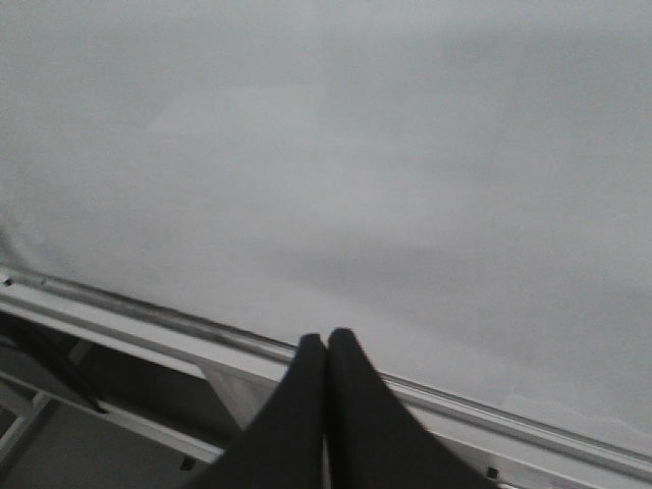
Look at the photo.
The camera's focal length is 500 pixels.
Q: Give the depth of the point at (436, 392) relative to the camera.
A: 279 mm.
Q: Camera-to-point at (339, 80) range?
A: 155 mm.
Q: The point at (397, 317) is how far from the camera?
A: 238 mm.
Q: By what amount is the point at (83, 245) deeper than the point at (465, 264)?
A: 123 mm.
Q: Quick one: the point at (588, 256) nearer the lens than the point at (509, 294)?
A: Yes.
